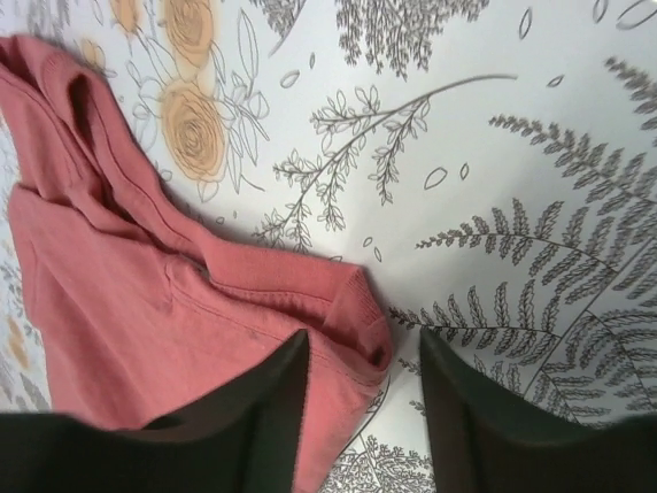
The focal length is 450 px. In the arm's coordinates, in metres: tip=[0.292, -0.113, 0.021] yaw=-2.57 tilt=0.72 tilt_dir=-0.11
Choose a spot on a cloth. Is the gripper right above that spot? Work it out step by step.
Cloth: pixel (152, 310)
Going straight down, the gripper lands at: (372, 331)
Offset right in the picture ≈ -0.124 m
Offset up in the picture ≈ -0.027 m (measured in the arm's xy plane; from this camera angle, the point appears above the landing spot)
Picture right, in the arm's axes = (cos(yaw), sin(yaw)) = (cos(-2.57), sin(-2.57)) = (-0.841, -0.541)
Picture up, in the arm's axes = (-sin(yaw), cos(yaw)) = (0.541, -0.841)
Move = offset right · picture right + offset up · picture up = -0.124 · (-0.841, -0.541) + (-0.027) · (0.541, -0.841) = (0.090, 0.090) m
New position = tip + move = (0.292, -0.113) + (0.090, 0.090) = (0.382, -0.023) m
Distance to move = √(0.090² + 0.090²) = 0.127 m
Lined up (within 0.02 m)? 0.127 ≥ 0.02, so no
